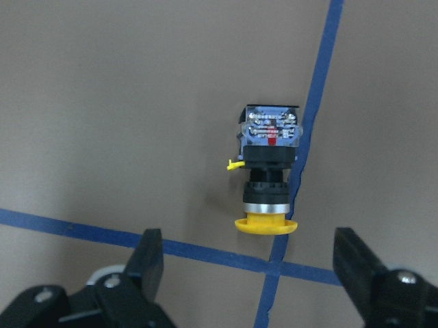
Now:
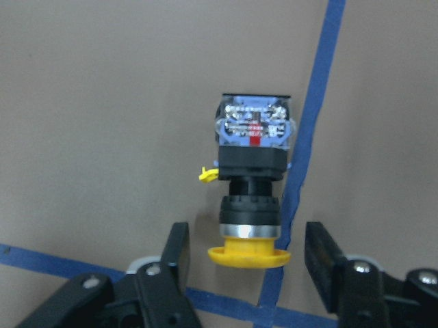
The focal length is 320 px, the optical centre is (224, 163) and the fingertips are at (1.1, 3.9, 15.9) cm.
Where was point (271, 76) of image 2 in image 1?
[279, 84]
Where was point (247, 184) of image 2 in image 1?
[265, 173]
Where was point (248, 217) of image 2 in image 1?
[266, 198]
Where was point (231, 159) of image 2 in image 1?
[254, 155]
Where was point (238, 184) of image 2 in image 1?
[258, 173]
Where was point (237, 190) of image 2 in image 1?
[258, 178]
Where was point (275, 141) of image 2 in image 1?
[287, 141]
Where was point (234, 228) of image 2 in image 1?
[255, 206]
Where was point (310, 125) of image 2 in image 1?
[309, 123]
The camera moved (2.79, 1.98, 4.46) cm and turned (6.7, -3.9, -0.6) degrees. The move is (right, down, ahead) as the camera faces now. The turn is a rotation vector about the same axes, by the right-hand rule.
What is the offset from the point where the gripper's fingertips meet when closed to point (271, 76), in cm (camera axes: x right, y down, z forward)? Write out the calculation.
In image 1: (279, 84)
Lens distortion: small
Corrected for the turn = (279, 84) rotated by (-6.7, 3.9, 0.6) degrees = (301, 123)
Shift in y = 123 - 76 = 47 px
Pixels from centre = 123 - 163 = -40 px
Depth = (focal length * move down - pixels from centre * move ahead) / shift = (320 * 1.98 - (-40) * 4.46) / 47 = (633.6 - (-178.4)) / 47 = 812 / 47 = 17.3 cm
Right of the camera = (x - centre x) * depth / focal length = (271 - 224) * 17.3 / 320 = 2.5 cm
Down from the camera = (y - centre y) * depth / focal length = (76 - 163) * 17.3 / 320 = -4.7 cm
Offset = (right, down, depth) - fingertips = (2.5, -4.7, 17.3) - (1.1, 3.9, 15.9) = (1.4, -8.6, 1.4) cm
Between the fingers? no
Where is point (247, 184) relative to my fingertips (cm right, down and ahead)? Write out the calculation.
In image 1: (265, 173)
Lens distortion: small
Corrected for the turn = (265, 173) rotated by (-6.7, 3.9, 0.6) degrees = (288, 212)
Shift in x = 288 - 247 = 41 px
Pixels from centre = 288 - 224 = 64 px
Depth = (focal length * move right - pixels from centre * move ahead) / shift = (320 * 2.79 - 64 * 4.46) / 41 = (892.8 - 285.44) / 41 = 607.36 / 41 = 14.8 cm
Right of the camera = (x - centre x) * depth / focal length = (247 - 224) * 14.8 / 320 = 1.1 cm
Down from the camera = (y - centre y) * depth / focal length = (184 - 163) * 14.8 / 320 = 1.0 cm
Offset = (right, down, depth) - fingertips = (1.1, 1.0, 14.8) - (1.1, 3.9, 15.9) = (0.0, -2.9, -1.1) cm
Between the fingers? no
